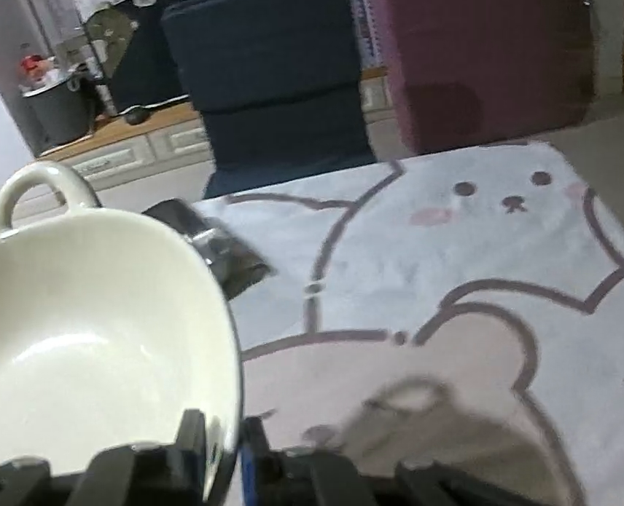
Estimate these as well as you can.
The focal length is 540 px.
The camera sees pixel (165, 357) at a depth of 0.17 metres.
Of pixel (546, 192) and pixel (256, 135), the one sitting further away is pixel (256, 135).
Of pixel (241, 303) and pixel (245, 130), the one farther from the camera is pixel (245, 130).
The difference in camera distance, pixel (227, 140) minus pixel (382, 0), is -0.38 metres.
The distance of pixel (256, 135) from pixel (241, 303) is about 0.80 metres.
